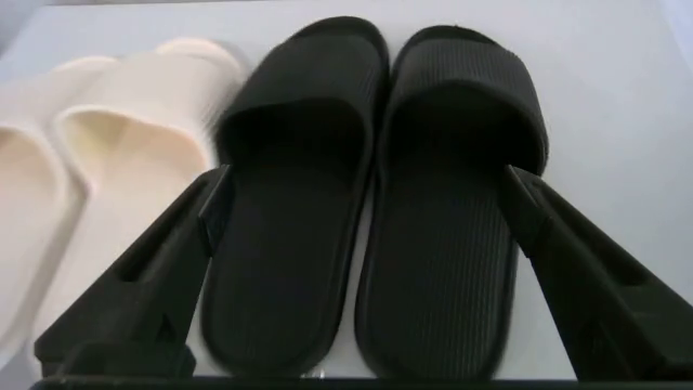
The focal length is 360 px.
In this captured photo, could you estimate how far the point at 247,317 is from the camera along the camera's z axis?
217mm

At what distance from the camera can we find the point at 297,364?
0.20 m

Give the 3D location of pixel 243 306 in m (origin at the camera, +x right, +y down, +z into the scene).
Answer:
(-0.064, 0.070, 0.221)

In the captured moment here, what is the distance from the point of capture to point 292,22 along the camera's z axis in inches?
13.50

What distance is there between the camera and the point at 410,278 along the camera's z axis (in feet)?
0.69

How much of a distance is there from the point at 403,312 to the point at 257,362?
0.09m

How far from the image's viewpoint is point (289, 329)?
0.21 meters

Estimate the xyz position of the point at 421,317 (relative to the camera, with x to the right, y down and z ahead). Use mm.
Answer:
(43, 70, 199)

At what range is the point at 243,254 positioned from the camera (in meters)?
0.23

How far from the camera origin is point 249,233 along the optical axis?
23.9 cm

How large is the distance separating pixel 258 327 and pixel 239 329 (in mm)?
12

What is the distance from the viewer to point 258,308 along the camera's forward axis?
219 mm

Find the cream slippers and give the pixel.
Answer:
(119, 141)

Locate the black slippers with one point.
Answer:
(293, 206)
